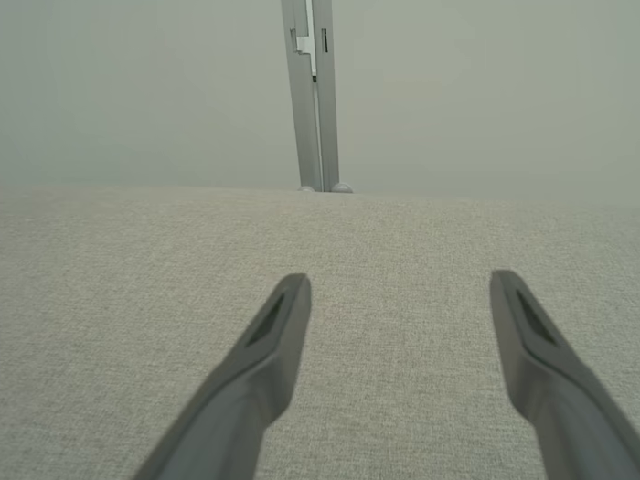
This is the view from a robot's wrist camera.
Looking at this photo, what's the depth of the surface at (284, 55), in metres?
0.744 meters
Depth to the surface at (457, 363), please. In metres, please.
0.259 meters
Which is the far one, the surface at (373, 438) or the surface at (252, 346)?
the surface at (373, 438)
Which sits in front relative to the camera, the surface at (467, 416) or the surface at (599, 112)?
the surface at (467, 416)
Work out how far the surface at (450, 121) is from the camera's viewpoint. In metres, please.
0.746 meters
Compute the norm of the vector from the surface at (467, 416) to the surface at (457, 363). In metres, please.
0.037 meters
